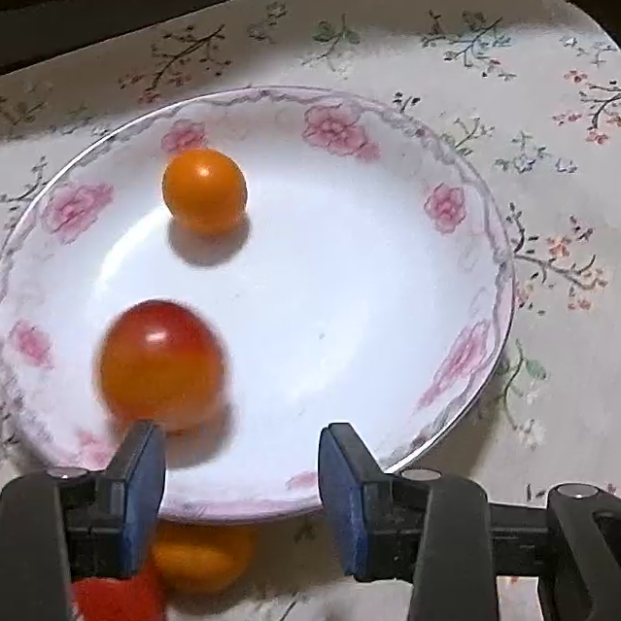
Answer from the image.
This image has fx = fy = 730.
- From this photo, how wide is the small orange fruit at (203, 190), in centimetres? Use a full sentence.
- For the small orange fruit at (203, 190), the width is 3.3 centimetres.
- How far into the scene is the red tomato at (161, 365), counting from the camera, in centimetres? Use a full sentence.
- From where the picture was taken, the red tomato at (161, 365) is about 22.1 centimetres away.
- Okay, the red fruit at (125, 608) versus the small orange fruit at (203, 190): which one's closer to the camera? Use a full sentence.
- Measured from the camera, the closer of the red fruit at (125, 608) and the small orange fruit at (203, 190) is the red fruit.
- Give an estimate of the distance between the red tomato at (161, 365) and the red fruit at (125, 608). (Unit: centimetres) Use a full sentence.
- Going straight from the red tomato at (161, 365) to the red fruit at (125, 608) covers 7.5 centimetres.
